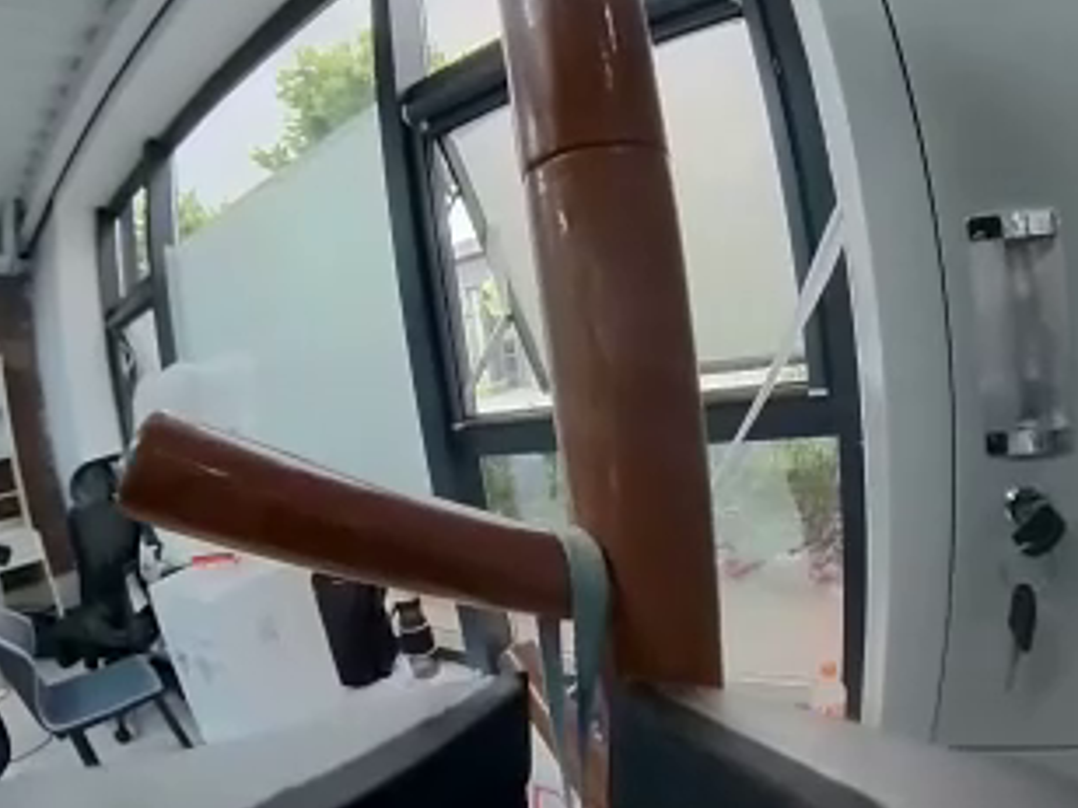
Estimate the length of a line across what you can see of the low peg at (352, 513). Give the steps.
Physical span ≈ 1.6 cm
Edge pixels: (335, 574), (363, 480)
Apparent span = √((363 − 335)² + (574 − 480)²) = 98 px
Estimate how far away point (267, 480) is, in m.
0.07
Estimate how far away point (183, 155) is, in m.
2.00
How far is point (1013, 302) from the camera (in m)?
0.19
